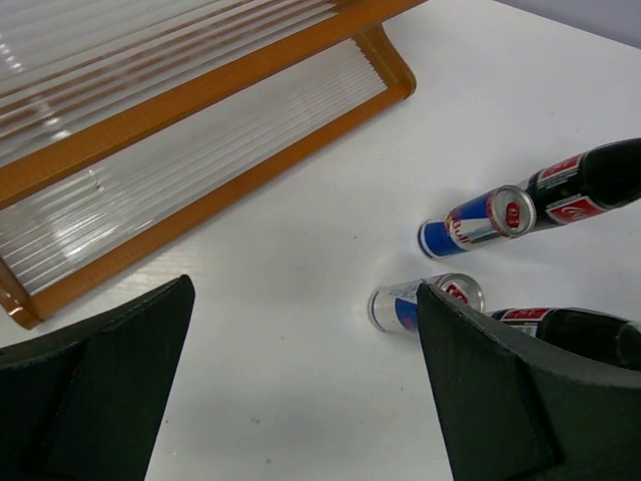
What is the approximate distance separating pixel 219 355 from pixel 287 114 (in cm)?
28.2

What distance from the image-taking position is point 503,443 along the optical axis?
79mm

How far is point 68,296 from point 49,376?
31.6cm

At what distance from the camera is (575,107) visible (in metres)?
0.630

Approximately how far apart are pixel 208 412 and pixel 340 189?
277 millimetres

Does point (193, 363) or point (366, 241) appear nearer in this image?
point (193, 363)

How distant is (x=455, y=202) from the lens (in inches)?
20.32

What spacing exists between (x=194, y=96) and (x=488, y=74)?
19.19 inches

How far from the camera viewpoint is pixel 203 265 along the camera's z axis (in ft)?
1.318

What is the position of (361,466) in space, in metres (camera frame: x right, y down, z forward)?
(0.044, 0.235, 0.410)

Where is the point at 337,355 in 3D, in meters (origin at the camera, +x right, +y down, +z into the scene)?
(0.020, 0.122, 0.426)

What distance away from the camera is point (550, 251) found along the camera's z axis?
21.69 inches

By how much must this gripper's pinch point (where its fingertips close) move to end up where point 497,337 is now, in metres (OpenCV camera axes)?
(0.048, 0.005, -0.057)

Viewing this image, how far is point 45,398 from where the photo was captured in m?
0.071

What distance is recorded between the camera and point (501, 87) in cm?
58.7

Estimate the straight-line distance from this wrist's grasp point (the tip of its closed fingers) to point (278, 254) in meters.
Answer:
0.282

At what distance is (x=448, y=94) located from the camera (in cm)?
55.1

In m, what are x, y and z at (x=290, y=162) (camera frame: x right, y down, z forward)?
(-0.031, -0.088, 0.431)

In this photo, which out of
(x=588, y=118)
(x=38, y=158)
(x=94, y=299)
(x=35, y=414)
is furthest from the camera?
(x=588, y=118)

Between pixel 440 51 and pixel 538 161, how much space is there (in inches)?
8.59

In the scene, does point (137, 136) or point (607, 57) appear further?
point (607, 57)

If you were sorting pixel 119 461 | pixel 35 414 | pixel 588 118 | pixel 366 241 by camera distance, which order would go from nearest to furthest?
pixel 35 414 → pixel 119 461 → pixel 366 241 → pixel 588 118

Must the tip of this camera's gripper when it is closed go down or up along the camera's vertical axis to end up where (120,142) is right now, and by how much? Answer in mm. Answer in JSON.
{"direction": "up", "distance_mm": 82}

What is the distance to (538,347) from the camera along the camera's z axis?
87 mm

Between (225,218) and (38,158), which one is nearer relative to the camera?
(38,158)

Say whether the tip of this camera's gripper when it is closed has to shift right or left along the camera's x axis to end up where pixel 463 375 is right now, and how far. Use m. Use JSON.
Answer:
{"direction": "right", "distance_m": 0.043}

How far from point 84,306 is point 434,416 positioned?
38.6cm
